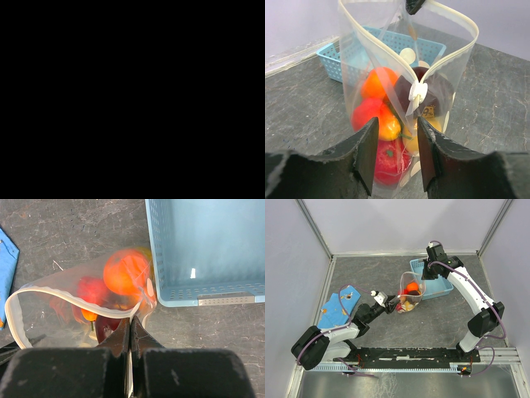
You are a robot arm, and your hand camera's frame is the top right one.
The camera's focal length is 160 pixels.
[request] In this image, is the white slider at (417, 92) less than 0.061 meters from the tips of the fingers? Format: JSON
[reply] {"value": true}
